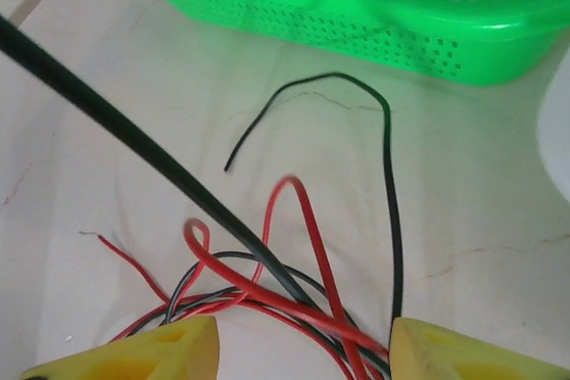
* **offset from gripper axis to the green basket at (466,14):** right: 6 centimetres, then up: 6 centimetres
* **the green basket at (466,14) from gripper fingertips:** 14 centimetres
